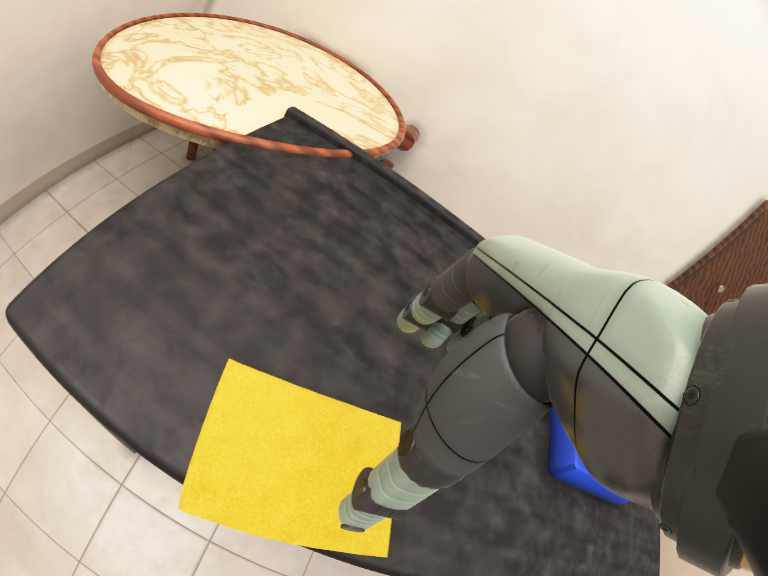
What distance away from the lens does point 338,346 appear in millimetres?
417

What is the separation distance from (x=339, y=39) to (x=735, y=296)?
7.763ft

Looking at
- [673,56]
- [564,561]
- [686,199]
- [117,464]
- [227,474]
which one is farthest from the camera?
[686,199]

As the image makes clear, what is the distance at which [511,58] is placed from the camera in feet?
3.301

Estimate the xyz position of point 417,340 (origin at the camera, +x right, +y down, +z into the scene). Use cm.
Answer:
(4.9, 7.7, 49.3)

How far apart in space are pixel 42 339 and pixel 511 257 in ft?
1.347

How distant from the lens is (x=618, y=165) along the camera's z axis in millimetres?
1113

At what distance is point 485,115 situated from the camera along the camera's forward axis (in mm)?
1186

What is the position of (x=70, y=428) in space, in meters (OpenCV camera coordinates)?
(-0.921, 0.413, 0.626)

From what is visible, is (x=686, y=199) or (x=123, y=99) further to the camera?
(x=686, y=199)

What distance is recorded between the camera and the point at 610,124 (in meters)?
1.025

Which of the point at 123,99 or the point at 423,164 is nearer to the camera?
the point at 123,99

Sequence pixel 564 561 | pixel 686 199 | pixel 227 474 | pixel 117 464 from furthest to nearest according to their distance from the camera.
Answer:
1. pixel 686 199
2. pixel 117 464
3. pixel 564 561
4. pixel 227 474

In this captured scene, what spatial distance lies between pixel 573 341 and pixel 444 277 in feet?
0.365

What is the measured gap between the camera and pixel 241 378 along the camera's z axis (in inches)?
12.86

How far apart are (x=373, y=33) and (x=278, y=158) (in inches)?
36.98

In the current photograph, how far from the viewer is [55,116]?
742mm

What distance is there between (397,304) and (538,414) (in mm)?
430

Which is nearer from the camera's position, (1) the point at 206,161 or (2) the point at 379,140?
(1) the point at 206,161

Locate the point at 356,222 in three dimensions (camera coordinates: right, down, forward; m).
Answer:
(-0.048, -0.114, 0.578)

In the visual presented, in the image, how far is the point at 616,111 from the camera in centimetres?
98.2

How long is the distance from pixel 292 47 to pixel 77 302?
119.2 cm

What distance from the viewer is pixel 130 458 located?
0.699 m
